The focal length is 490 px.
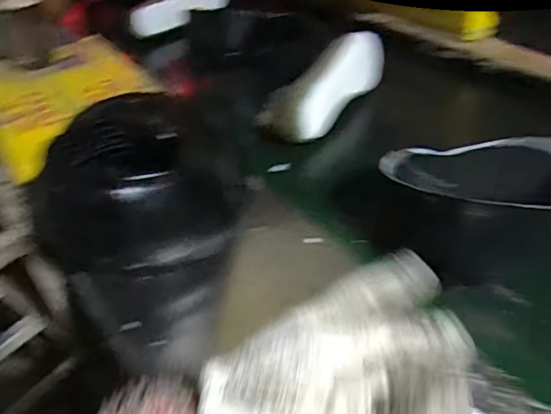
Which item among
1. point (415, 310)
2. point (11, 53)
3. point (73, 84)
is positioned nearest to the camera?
point (415, 310)

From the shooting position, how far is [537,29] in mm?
763

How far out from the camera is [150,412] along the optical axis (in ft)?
0.79

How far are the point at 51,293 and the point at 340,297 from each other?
1.163ft

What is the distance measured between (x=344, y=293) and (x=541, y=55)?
2.116 feet

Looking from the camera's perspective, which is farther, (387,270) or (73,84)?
(73,84)

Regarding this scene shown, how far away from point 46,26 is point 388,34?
1.956ft

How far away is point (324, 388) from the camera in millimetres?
256

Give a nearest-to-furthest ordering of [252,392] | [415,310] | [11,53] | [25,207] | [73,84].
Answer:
[252,392] → [415,310] → [25,207] → [73,84] → [11,53]

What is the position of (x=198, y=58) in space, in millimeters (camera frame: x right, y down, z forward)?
(-131, -251, 836)

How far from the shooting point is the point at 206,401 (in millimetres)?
251

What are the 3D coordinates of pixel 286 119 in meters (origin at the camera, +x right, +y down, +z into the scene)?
(0.014, -0.114, 0.646)

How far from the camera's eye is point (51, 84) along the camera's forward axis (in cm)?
75.6

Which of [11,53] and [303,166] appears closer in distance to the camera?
[303,166]

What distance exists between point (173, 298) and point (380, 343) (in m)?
0.26

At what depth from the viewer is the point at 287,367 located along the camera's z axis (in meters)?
0.25

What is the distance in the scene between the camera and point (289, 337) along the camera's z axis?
26.4cm

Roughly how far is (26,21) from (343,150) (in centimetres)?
58.6

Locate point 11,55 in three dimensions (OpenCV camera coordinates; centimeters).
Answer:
(-45.2, -26.0, 84.7)

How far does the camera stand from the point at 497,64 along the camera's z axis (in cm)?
76.0

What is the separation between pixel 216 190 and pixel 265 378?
0.871ft

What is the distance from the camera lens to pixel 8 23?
82.0cm

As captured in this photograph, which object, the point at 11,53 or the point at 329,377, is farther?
the point at 11,53
